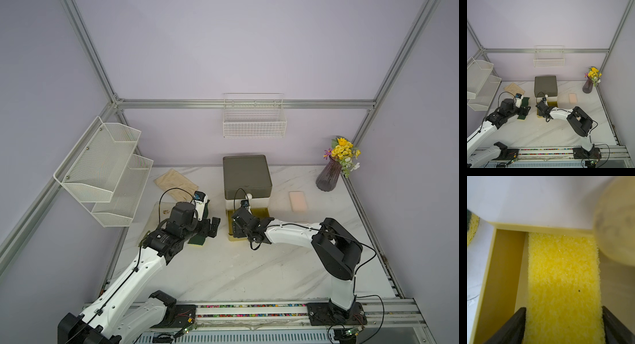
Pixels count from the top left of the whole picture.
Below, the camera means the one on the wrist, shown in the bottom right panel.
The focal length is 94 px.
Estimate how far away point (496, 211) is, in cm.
6.1
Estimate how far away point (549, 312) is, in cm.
8.2
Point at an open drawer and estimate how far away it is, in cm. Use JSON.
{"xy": [504, 263], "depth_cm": 10.0}
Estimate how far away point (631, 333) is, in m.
0.061
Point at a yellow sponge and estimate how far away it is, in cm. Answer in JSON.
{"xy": [563, 270], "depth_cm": 8.7}
